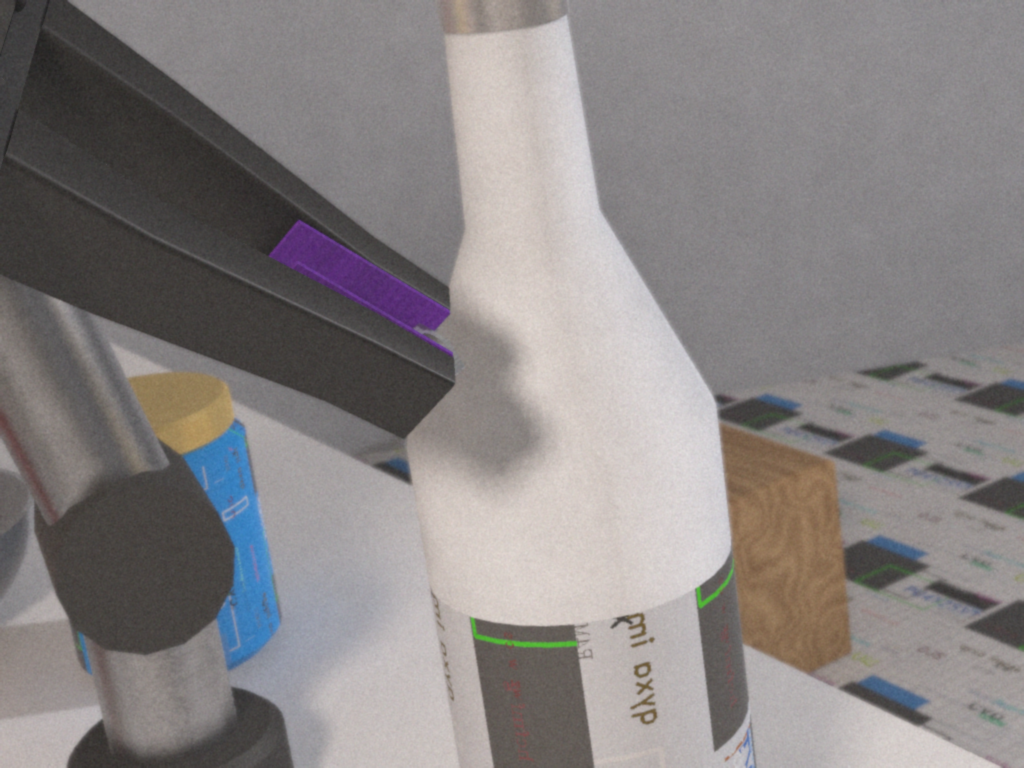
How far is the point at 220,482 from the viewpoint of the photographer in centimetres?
75.9

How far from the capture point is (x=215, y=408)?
2.494 feet

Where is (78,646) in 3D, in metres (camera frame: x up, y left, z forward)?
(-0.108, 0.179, 0.786)

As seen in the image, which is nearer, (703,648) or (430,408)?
(430,408)

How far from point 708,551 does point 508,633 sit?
2.02 inches

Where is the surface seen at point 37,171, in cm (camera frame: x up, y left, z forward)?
(3.5, 7.8, 31.2)

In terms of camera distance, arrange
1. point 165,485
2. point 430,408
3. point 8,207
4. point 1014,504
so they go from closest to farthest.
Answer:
point 8,207
point 430,408
point 165,485
point 1014,504

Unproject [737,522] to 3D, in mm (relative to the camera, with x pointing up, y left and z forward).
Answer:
(-165, -268, 2261)

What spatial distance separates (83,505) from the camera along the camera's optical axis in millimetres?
604

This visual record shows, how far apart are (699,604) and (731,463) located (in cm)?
192.6

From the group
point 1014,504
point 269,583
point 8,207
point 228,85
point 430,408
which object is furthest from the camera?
point 228,85

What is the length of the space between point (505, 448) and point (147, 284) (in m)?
0.123

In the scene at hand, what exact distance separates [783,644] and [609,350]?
1963mm

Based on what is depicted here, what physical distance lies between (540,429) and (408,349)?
0.254ft

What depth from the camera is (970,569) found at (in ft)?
8.519

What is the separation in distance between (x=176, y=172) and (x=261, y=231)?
20 mm

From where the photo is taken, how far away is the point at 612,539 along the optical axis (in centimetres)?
43.4

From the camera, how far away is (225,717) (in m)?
0.652

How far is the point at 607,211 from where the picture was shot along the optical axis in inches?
128.76

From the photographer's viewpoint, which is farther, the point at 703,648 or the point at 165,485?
the point at 165,485

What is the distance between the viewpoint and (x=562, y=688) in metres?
0.445

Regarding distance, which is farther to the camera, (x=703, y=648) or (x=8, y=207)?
(x=703, y=648)

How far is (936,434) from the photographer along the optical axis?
10.092 ft
